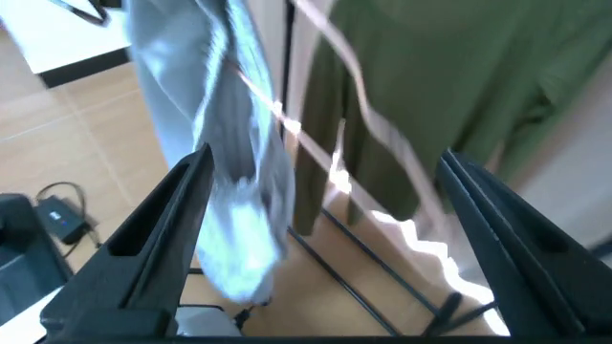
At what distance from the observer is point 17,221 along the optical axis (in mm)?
491

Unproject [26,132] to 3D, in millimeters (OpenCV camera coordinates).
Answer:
(-1349, -205, 1502)

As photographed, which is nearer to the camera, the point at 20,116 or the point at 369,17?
the point at 369,17

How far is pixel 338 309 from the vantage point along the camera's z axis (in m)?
1.018

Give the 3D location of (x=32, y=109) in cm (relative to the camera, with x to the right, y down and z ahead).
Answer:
(-139.8, -33.6, 158.9)

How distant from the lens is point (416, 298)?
1.034 meters

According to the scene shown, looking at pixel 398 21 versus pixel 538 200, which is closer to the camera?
pixel 398 21

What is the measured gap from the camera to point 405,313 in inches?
39.67

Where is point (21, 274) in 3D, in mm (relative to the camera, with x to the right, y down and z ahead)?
(-403, 143, 442)

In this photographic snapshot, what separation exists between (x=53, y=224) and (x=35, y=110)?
31.11 inches

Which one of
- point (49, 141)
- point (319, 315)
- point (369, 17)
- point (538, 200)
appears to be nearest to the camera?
point (369, 17)

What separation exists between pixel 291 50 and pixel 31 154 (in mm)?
1383

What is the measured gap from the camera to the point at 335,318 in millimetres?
1001

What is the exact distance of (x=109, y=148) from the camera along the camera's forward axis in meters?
1.451

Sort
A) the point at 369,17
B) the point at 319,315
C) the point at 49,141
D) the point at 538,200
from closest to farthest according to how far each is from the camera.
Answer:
1. the point at 369,17
2. the point at 538,200
3. the point at 319,315
4. the point at 49,141

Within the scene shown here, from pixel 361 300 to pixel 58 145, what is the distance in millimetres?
1518

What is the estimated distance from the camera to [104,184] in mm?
1338

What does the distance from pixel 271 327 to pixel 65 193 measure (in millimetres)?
1050

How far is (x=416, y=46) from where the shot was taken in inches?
19.16

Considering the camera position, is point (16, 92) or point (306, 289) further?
point (16, 92)

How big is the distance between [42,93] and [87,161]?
61.8 cm

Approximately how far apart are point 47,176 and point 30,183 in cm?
6.8

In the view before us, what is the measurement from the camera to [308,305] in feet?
3.360
